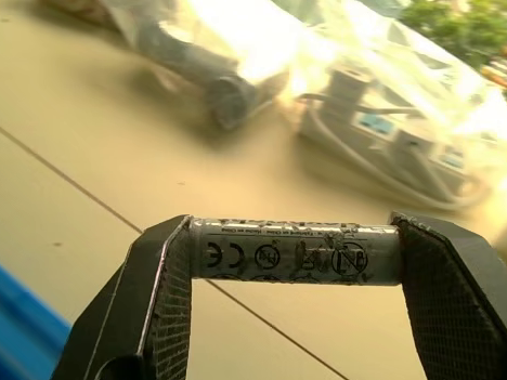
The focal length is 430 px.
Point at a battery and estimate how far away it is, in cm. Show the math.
Position in the image: (274, 251)
Opposite edges: (193, 248), (400, 256)
Apparent span = √((400 - 193)² + (256 - 248)²) = 207 px
Real span ≈ 4.5 cm
Distance from the camera = focal length × real span / apparent span = 430 × 4.5 / 207 = 9.3 cm
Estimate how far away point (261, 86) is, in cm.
42.0
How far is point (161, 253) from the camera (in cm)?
7.6
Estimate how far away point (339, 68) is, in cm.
39.9
